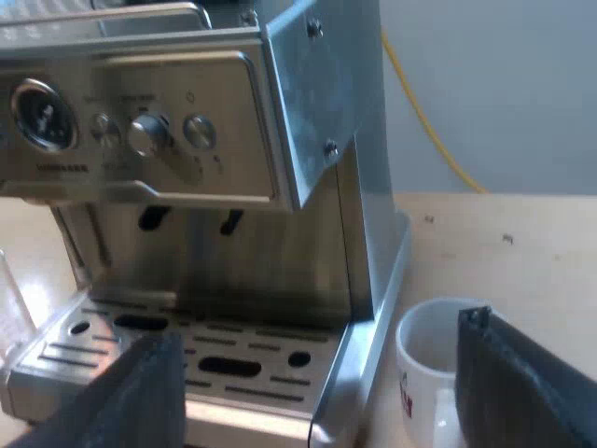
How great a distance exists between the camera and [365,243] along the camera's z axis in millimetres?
472

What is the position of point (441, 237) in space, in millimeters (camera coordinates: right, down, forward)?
(163, 4, 689)

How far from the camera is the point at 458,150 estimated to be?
1.29m

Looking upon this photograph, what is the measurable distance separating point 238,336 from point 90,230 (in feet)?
0.60

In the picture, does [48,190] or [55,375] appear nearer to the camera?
[48,190]

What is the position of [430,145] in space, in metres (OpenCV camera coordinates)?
(0.283, -0.205, 1.309)

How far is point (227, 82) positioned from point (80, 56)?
0.09 meters

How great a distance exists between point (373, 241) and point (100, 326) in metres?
0.27

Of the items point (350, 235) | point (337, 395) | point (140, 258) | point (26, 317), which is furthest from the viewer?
point (26, 317)

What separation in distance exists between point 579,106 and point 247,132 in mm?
1033

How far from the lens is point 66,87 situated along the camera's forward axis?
330 millimetres

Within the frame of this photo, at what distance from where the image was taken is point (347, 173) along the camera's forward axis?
0.44 m

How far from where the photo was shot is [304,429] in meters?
0.42

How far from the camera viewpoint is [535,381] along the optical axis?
85 mm

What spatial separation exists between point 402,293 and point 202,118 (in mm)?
364

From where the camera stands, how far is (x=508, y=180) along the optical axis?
1284 millimetres

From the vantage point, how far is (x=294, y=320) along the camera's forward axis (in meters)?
0.51

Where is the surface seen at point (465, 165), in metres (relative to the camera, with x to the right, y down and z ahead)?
(0.363, -0.157, 1.304)

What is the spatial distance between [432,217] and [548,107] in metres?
0.60

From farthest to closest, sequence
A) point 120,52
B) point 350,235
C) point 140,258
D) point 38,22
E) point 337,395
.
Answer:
1. point 140,258
2. point 350,235
3. point 337,395
4. point 38,22
5. point 120,52

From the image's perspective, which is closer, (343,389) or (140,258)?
(343,389)

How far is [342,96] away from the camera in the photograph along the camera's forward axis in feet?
1.30

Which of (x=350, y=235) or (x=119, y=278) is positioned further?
(x=119, y=278)
